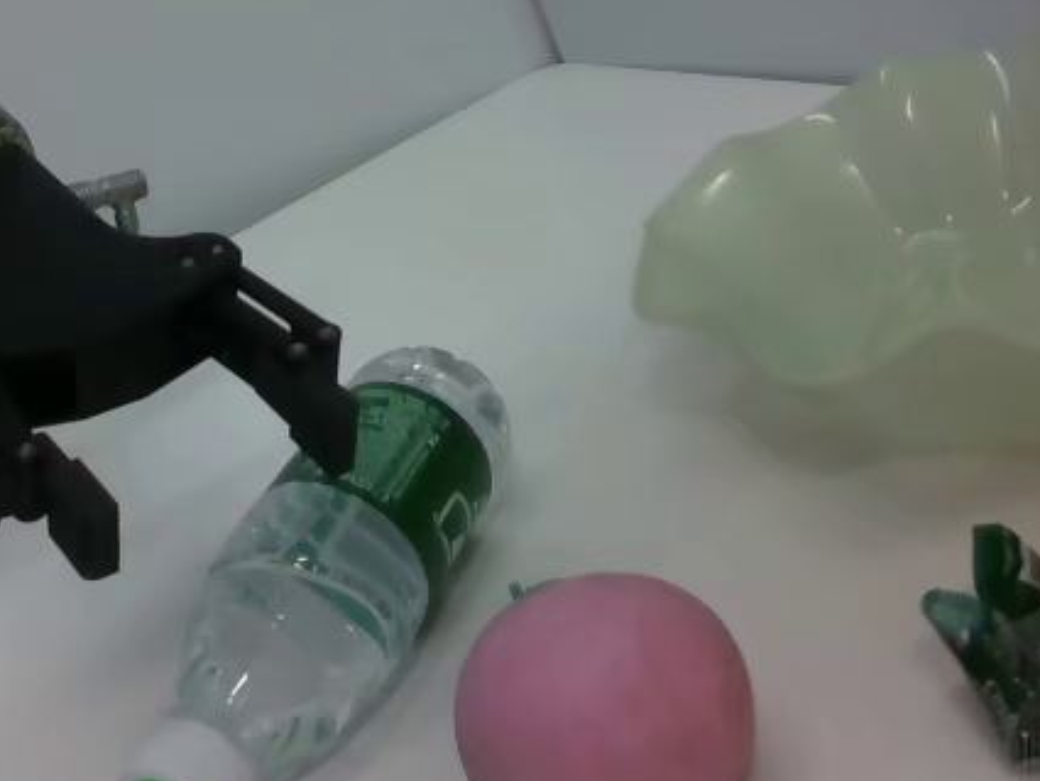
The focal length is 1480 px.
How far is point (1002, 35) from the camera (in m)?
0.61
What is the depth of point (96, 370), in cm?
34.8
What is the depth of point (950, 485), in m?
0.41
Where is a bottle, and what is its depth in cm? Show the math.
Position in the image: (324, 588)
Endpoints: (227, 545), (407, 654)
Apparent size = sqrt((407 - 227)^2 + (654 - 545)^2) = 210 px
Actual size ≈ 6.0 cm
Depth = focal length * actual size / apparent size = 1480 * 6.0 / 210 = 42.3 cm
